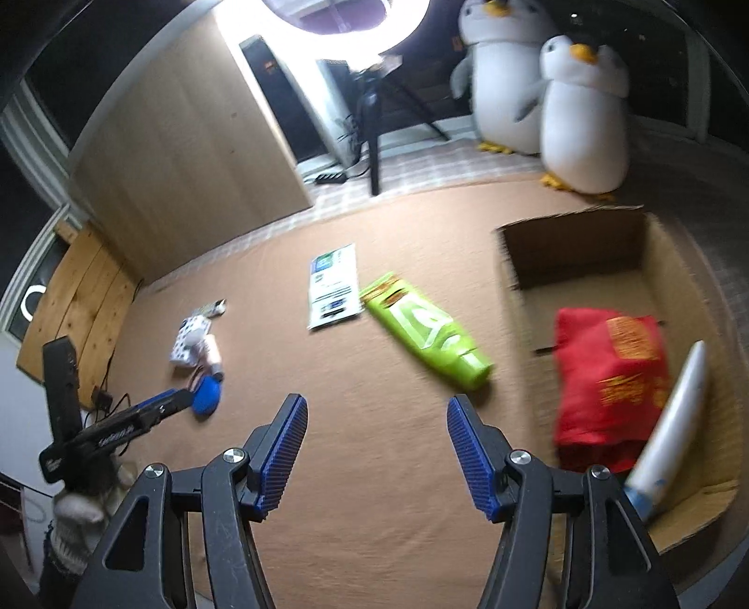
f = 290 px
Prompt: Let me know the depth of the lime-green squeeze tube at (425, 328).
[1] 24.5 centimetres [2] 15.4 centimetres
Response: 1

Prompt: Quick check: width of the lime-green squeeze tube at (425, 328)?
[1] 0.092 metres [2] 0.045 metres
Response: 2

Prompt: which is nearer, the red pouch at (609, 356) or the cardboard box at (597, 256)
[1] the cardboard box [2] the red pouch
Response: 2

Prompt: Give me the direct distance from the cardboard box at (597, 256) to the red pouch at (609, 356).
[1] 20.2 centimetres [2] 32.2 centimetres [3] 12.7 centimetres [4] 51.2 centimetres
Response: 3

